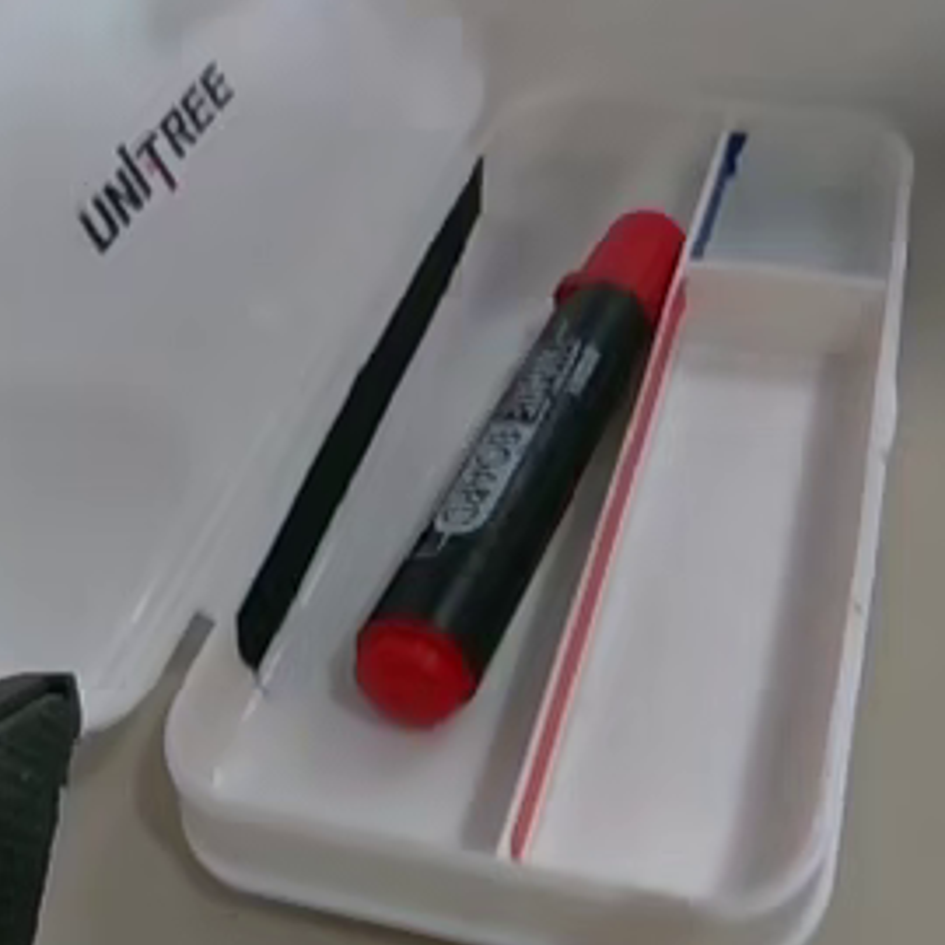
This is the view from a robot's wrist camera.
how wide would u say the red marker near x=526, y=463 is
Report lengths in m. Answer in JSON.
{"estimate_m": 0.018}
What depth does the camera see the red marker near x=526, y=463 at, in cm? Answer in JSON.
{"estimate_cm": 21.6}
